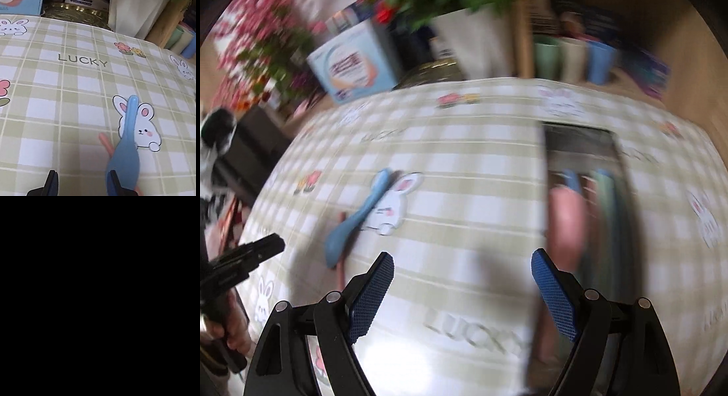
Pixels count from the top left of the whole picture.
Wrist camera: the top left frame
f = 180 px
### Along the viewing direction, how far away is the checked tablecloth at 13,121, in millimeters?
191 mm.

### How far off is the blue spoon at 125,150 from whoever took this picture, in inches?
Around 8.1 in.

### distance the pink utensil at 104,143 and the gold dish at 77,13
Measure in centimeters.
They're about 50.4 cm apart.

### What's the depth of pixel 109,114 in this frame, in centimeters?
It's 24.8 cm away.

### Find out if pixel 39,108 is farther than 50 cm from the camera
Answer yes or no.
No

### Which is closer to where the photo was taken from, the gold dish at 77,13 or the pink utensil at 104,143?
The pink utensil.

